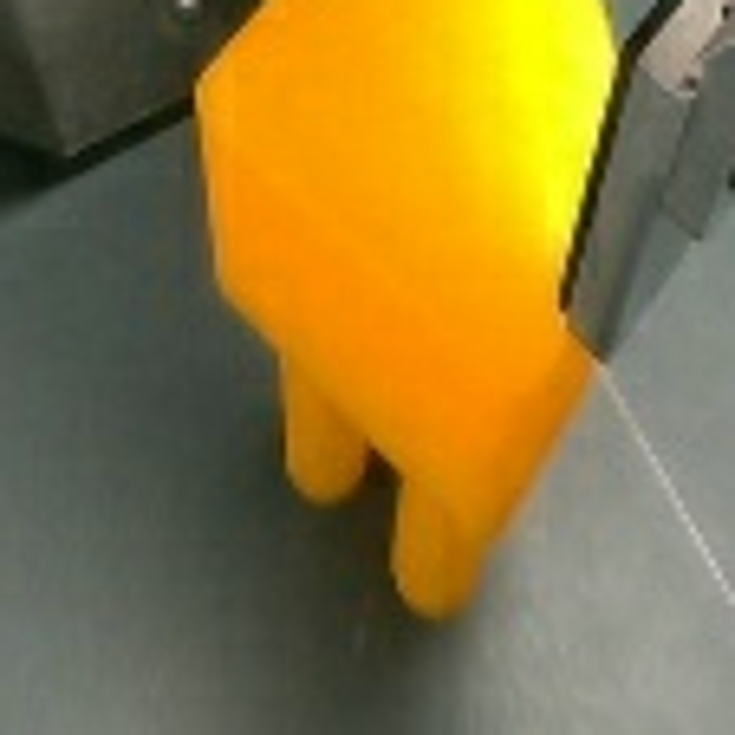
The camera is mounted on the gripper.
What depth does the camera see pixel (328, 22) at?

Maybe 156 mm.

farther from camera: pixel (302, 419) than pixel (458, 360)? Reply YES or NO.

YES

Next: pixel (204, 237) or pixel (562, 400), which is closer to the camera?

Going with pixel (562, 400).

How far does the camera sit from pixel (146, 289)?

255 mm.

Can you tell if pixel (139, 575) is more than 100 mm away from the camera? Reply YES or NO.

YES

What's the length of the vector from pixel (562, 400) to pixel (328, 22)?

Close to 56 mm.

